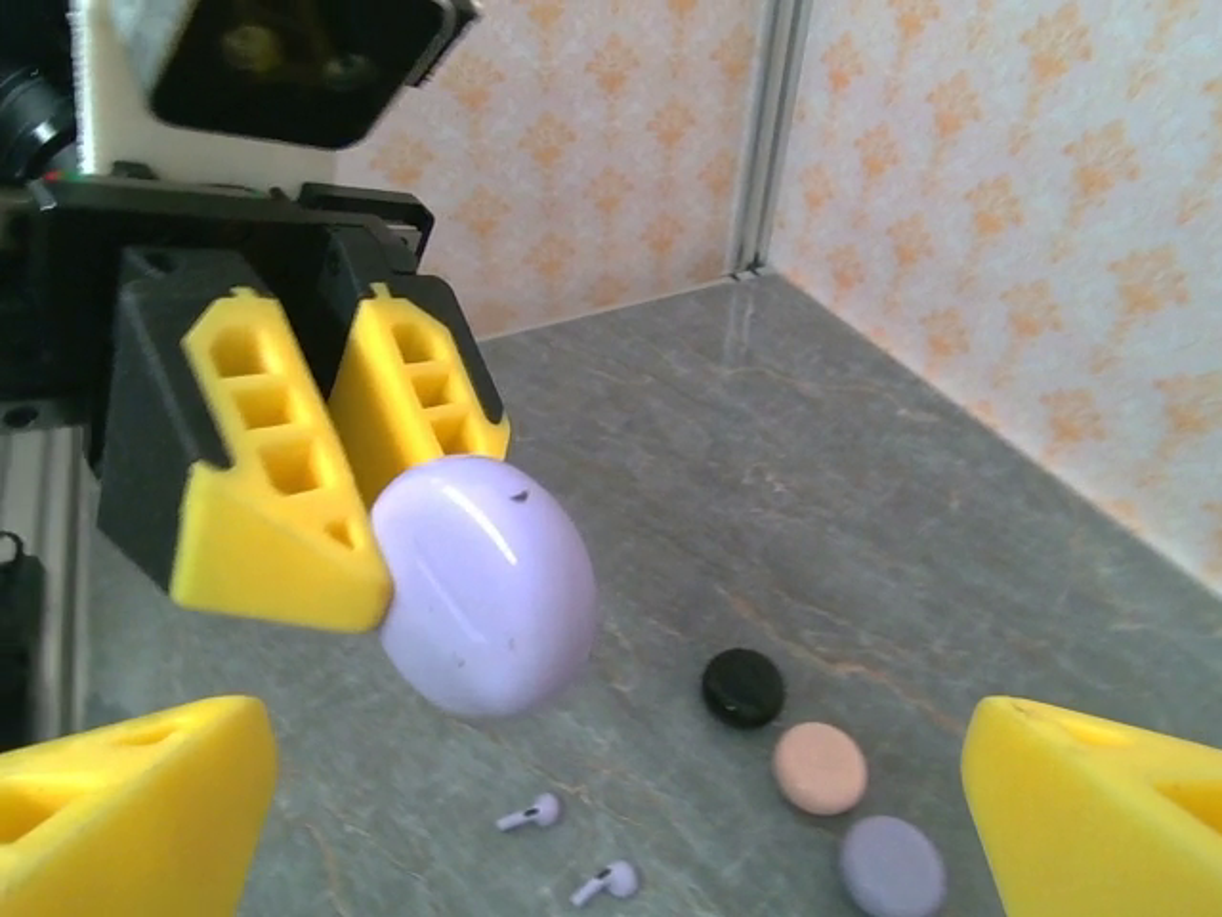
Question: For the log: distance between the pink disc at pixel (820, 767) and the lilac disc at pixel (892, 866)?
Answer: About 57 mm, straight-line.

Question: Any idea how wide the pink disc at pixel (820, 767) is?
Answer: Just about 50 mm.

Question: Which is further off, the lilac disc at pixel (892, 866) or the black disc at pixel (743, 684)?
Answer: Probably the black disc.

